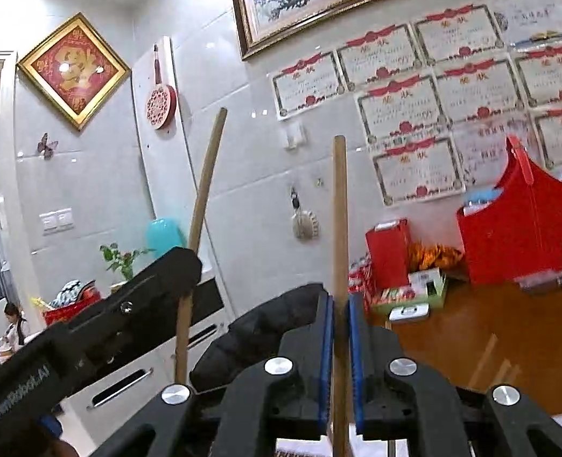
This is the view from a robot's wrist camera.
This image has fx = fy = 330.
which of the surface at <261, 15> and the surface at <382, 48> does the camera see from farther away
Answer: The surface at <261, 15> is deeper.
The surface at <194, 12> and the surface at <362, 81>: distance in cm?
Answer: Estimated: 99.2cm.
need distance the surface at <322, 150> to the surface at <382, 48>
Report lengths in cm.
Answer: ~41.6cm
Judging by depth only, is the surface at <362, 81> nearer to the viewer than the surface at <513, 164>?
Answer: No.
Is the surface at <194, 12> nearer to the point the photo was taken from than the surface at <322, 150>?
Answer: No.
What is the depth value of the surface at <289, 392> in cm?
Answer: About 7.2cm.
